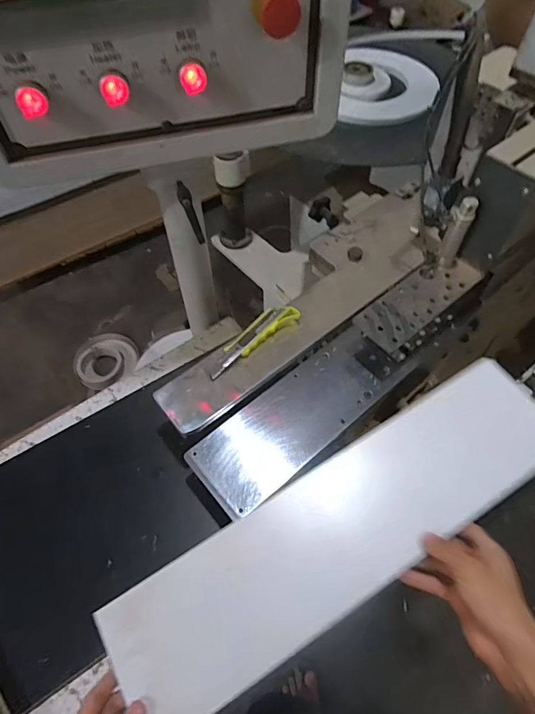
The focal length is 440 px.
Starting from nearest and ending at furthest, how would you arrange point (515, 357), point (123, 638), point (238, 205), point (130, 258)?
1. point (123, 638)
2. point (238, 205)
3. point (515, 357)
4. point (130, 258)

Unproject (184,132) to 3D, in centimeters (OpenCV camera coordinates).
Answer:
(-9.5, -25.7, 50.2)

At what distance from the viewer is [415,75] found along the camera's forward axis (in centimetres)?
113.1

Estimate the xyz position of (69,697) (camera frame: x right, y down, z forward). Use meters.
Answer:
(-0.250, 0.428, 0.552)

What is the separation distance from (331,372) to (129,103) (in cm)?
44.2

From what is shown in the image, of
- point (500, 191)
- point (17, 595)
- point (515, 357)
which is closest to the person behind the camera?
point (17, 595)

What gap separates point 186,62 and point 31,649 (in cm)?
71.9

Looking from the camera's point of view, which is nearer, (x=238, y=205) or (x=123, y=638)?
(x=123, y=638)

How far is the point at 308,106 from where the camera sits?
0.514m

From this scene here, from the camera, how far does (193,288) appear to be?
29.85 inches

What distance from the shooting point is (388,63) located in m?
1.150

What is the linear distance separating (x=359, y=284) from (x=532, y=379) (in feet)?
1.020

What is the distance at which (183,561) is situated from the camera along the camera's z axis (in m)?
0.493

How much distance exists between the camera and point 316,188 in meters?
2.020

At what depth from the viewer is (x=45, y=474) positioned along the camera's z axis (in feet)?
2.191

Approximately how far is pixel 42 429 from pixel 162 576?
0.389 meters

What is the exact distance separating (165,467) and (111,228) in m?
1.457

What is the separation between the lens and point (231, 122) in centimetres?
50.9

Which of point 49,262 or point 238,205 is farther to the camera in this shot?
point 49,262

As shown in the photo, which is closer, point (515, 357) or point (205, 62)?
point (205, 62)

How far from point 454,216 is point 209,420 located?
470 mm

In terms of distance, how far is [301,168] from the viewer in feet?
6.578

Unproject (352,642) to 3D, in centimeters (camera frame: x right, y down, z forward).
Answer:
(22.8, 76.0, 116.8)
